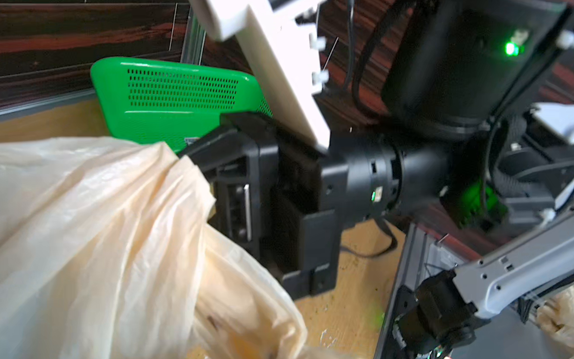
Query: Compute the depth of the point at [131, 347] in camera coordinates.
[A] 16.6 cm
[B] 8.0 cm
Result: B
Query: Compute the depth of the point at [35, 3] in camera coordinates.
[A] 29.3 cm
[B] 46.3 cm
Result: B
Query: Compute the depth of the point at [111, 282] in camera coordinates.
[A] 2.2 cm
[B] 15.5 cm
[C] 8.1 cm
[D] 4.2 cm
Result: C
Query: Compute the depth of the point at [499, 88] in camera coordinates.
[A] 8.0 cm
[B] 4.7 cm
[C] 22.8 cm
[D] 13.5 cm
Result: D
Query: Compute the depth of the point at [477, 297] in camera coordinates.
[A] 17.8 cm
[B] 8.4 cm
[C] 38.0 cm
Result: C
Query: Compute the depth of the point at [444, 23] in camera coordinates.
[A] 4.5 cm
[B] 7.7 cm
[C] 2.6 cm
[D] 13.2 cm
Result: D
